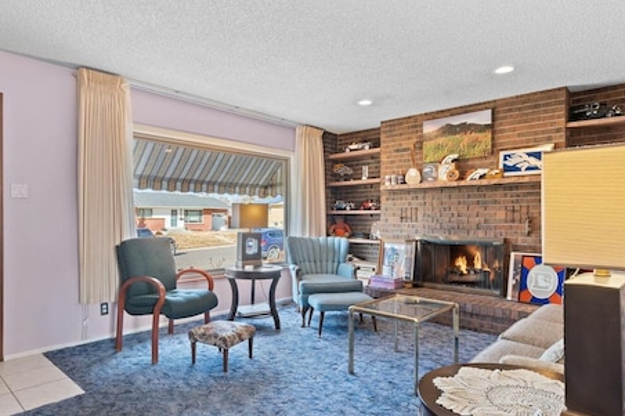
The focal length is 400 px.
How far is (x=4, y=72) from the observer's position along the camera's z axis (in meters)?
3.03

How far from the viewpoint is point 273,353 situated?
337 centimetres

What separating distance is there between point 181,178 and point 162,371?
231 centimetres

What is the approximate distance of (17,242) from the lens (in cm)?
307

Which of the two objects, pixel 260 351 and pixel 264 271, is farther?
pixel 264 271

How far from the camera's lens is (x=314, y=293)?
13.5 feet

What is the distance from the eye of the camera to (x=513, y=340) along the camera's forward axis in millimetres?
2548

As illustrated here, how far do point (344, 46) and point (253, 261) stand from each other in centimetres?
232

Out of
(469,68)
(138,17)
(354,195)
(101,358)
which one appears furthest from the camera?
(354,195)

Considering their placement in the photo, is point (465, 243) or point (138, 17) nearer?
point (138, 17)

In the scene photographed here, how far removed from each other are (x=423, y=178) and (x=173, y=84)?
10.1 ft

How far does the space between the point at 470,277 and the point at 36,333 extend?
4451 millimetres

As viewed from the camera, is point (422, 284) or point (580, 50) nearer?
point (580, 50)

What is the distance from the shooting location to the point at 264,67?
3.50 metres

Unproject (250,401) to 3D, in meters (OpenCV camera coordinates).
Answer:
(-0.39, 1.22, 2.48)

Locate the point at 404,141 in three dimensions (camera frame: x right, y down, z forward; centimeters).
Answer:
(116, -85, 532)

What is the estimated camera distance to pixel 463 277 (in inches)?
191

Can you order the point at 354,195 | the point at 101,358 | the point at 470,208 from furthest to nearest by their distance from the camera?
the point at 354,195, the point at 470,208, the point at 101,358

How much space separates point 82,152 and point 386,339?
324 cm

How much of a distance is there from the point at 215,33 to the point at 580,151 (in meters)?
2.46

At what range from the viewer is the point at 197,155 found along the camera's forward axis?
4.64 metres

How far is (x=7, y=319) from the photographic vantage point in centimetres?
301

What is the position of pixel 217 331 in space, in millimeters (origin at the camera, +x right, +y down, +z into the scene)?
(-717, 926, 2947)
